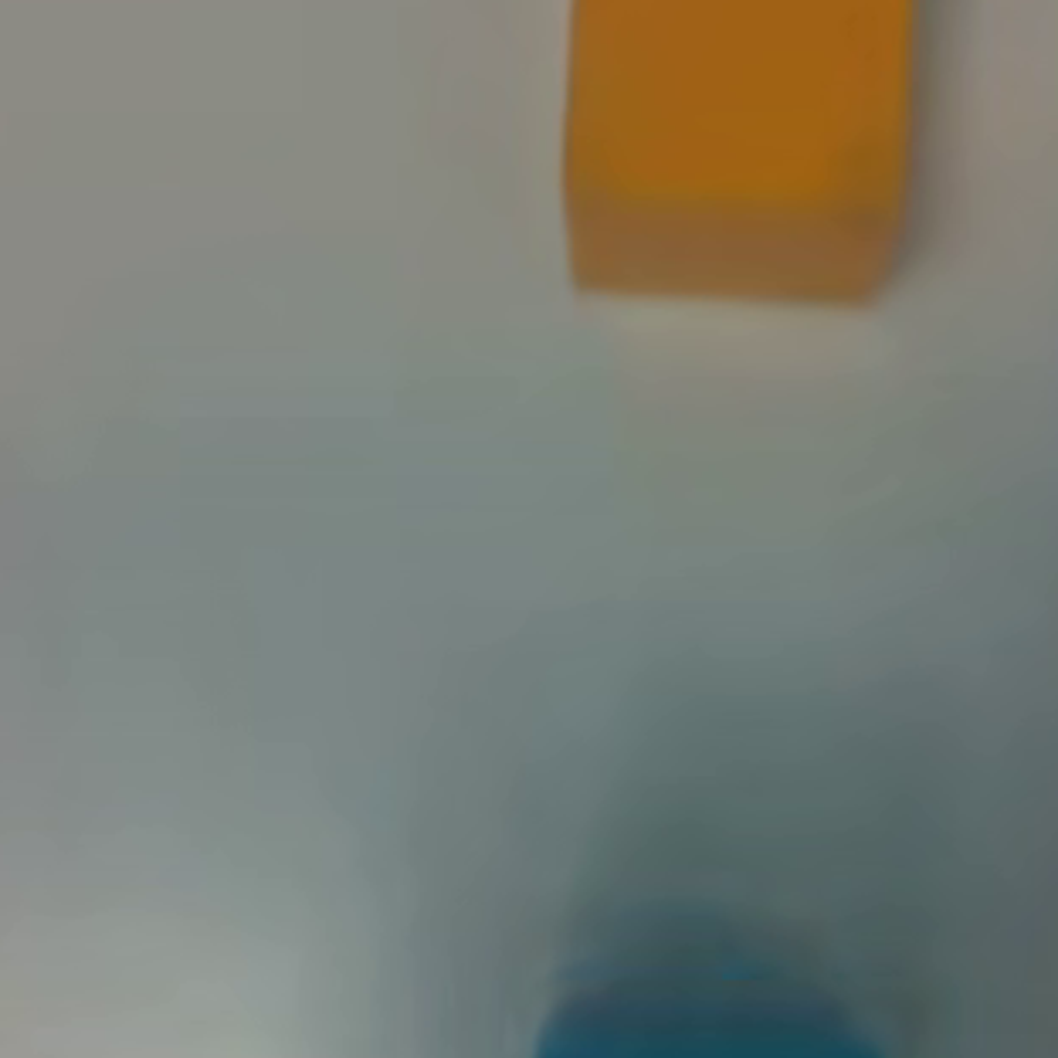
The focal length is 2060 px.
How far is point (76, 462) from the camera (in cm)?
27.5
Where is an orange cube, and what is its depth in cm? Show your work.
Pixel: (740, 83)
Edge pixels: (569, 91), (911, 101)
Size in the image = √((911 − 569)² + (101 − 91)²) = 342 px
Real size ≈ 4.0 cm
Distance = focal length × real size / size in the image = 2060 × 4.0 / 342 = 24.1 cm
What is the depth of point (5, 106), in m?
0.281
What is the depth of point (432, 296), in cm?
27.8
